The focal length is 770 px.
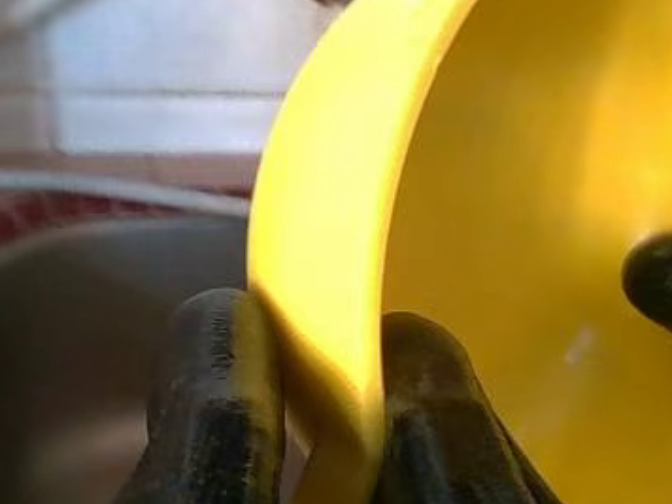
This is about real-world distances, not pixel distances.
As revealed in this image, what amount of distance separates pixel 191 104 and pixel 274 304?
0.393 meters

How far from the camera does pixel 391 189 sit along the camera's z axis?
3.01 inches

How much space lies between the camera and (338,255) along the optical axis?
0.264 ft

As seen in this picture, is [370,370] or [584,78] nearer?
[370,370]

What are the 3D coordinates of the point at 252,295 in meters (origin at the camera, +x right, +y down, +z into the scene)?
(-0.010, 0.005, 0.093)

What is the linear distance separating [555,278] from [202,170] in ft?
1.017

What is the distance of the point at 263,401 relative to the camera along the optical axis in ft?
0.229

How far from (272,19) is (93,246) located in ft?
0.576

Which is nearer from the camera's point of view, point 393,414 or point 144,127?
point 393,414

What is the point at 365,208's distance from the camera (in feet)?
0.253

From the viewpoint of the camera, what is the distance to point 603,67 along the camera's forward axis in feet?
0.528

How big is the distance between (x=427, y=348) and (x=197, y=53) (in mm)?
404

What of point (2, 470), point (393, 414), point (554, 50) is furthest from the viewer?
point (2, 470)

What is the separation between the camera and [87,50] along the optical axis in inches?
17.12

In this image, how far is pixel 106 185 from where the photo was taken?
392 millimetres

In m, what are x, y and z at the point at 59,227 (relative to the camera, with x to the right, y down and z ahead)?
(-0.141, -0.013, 0.378)

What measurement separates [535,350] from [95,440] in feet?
1.014

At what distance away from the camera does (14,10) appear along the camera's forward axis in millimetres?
410

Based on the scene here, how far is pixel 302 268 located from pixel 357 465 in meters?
0.023

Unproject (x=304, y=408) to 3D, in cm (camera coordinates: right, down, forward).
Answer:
(-0.4, 1.7, 8.3)

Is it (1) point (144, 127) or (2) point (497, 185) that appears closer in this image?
(2) point (497, 185)

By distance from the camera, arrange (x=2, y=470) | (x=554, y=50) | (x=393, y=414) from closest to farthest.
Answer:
(x=393, y=414), (x=554, y=50), (x=2, y=470)

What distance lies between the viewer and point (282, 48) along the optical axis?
46.7cm
